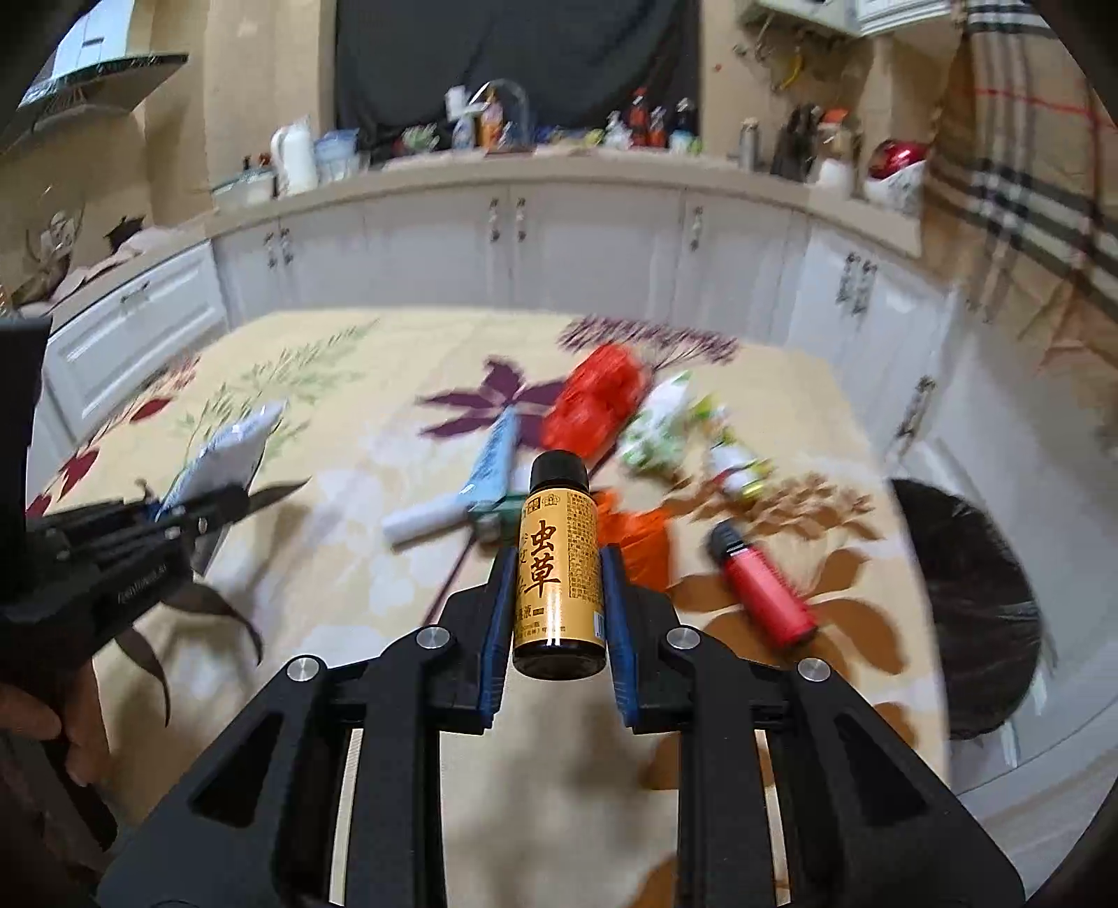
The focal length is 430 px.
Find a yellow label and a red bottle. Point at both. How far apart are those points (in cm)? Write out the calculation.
Yellow label: pixel (557, 572), depth: about 9.9 cm
Red bottle: pixel (754, 581), depth: about 16.7 cm
Offset across the image: about 8.9 cm
Depth offset = 16.7 - 9.9 = 6.8 cm
Distance = sqrt(offset across the image^2 + depth offset^2) = sqrt(8.9^2 + 6.8^2) = 11.2 cm
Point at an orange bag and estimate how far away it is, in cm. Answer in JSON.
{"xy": [642, 534], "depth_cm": 17.0}
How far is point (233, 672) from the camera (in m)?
0.138
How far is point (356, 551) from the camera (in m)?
0.202
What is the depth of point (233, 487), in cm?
16.4
